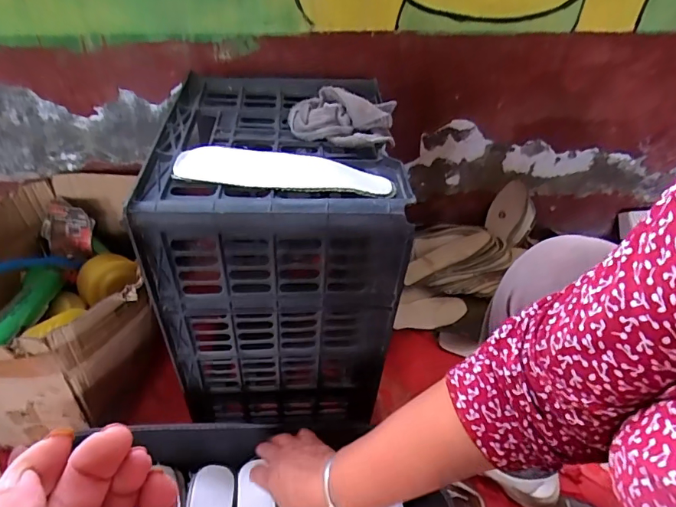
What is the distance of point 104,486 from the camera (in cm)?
16.2

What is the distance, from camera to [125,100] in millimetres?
747

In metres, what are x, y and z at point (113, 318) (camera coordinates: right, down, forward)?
(-0.310, 0.089, 0.598)

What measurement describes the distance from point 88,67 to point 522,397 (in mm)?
768

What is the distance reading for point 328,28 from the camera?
28.95 inches

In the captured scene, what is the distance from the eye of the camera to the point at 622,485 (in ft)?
0.811

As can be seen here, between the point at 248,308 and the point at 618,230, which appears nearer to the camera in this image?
the point at 248,308

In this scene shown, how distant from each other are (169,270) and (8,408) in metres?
0.378

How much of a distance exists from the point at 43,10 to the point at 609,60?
3.191 ft

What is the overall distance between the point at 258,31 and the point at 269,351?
1.653 ft

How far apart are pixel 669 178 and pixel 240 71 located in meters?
1.042

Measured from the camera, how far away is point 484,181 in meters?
0.993

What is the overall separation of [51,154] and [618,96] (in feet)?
3.620

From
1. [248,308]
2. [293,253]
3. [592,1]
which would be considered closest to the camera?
[293,253]

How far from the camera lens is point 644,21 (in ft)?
2.624

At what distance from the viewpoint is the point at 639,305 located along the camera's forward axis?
23.2cm

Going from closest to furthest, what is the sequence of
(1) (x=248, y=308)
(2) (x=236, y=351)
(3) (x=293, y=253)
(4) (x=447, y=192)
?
(3) (x=293, y=253)
(1) (x=248, y=308)
(2) (x=236, y=351)
(4) (x=447, y=192)

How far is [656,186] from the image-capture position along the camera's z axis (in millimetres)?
1102

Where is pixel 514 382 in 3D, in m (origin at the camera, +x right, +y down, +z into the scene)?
(0.129, 0.095, 0.326)

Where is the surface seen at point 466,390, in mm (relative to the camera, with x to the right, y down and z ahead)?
(104, 112, 359)

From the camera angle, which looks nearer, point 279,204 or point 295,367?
point 279,204

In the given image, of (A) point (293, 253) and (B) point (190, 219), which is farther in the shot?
(A) point (293, 253)

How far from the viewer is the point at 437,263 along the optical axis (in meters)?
0.951
